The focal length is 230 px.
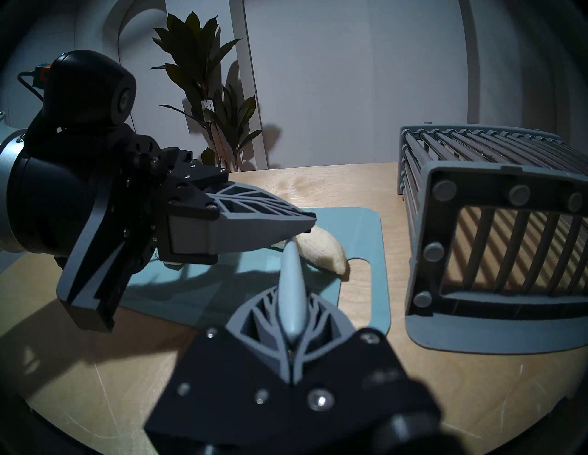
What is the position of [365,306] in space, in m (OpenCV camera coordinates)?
(0.048, 0.050, 0.139)

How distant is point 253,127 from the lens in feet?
5.05

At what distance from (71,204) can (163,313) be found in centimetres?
10.2

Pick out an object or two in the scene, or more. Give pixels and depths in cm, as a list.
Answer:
- blue-grey cutting board (359, 228): 22.6 cm
- peeled pale banana (321, 251): 16.5 cm

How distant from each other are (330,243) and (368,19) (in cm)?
161.4

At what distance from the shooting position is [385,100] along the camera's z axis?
3.817 ft

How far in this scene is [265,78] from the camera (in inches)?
56.65

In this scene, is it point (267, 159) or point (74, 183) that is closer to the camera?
point (74, 183)

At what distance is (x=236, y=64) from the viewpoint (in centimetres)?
125.9

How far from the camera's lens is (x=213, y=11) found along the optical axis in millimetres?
1130

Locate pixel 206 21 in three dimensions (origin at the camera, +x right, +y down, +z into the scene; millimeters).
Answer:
(-534, -1306, 1168)

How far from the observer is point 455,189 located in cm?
8.6

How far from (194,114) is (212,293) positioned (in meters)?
1.51

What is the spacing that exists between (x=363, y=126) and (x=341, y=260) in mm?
1481

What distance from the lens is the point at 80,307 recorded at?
65mm

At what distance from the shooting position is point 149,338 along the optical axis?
137 mm

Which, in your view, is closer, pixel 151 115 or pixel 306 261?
pixel 306 261

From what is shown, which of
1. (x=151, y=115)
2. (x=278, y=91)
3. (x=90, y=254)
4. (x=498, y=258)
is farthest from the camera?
(x=151, y=115)
